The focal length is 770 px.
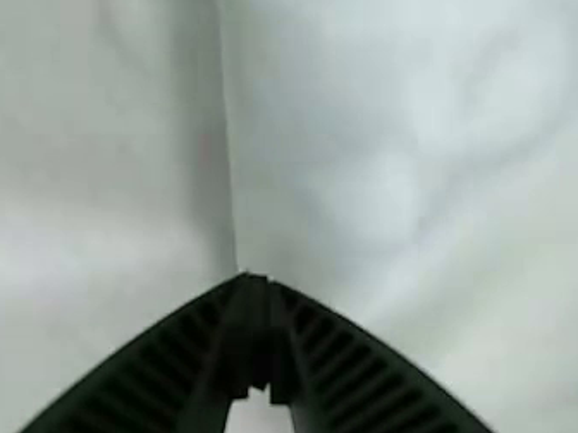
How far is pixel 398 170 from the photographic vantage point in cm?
13.5

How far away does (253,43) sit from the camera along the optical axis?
12.6 cm

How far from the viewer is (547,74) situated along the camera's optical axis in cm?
12.8

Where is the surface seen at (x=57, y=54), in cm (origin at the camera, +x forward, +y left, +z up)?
(12.6, 3.7, 2.6)

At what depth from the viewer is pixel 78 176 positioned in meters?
0.135

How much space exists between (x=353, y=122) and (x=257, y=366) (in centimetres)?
4.4

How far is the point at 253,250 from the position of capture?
141 millimetres

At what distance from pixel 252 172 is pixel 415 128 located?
29 millimetres

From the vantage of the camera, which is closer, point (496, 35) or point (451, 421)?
point (451, 421)

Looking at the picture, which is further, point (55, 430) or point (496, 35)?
point (496, 35)

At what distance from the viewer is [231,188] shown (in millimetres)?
136

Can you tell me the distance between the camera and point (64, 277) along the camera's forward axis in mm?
143

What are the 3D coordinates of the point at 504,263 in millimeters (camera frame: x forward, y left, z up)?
(142, -40, -9)

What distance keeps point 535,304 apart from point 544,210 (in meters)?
0.019

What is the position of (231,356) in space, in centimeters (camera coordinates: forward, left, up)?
(11.4, 0.8, -2.0)

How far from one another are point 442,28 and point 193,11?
4.0 cm

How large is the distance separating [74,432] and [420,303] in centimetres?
7.2

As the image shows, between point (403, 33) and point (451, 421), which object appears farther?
point (403, 33)

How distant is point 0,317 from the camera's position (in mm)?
145

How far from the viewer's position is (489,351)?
0.490 feet

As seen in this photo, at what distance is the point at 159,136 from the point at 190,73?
1.2 centimetres
